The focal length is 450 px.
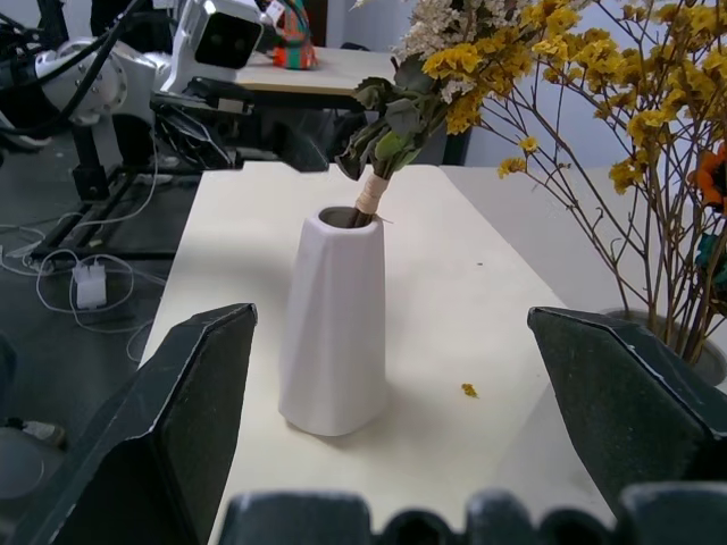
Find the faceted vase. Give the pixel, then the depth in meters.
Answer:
[336,329], 0.259 meters

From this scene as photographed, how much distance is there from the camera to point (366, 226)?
0.814 ft

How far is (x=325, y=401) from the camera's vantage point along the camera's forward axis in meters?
0.278

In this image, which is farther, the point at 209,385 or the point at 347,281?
the point at 347,281

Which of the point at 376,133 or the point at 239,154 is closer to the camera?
the point at 376,133

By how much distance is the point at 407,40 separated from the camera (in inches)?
7.70

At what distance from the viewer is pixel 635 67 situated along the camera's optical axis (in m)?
0.169

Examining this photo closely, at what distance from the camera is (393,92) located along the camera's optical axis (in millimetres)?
203

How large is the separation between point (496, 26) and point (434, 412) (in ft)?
0.827

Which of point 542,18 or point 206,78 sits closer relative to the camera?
point 542,18

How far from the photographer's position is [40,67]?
32.6 cm

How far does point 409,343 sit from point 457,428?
0.302 feet

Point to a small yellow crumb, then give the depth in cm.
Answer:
(469, 390), 35.1 cm

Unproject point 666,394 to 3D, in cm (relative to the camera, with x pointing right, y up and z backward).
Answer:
(4.4, -1.8, -6.3)

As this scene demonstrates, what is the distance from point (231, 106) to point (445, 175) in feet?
1.696

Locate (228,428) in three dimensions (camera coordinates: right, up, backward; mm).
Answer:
(-24, -29, -82)

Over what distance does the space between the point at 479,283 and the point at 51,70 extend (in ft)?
1.393

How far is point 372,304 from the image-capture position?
263 mm

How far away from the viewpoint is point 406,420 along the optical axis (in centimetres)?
32.0
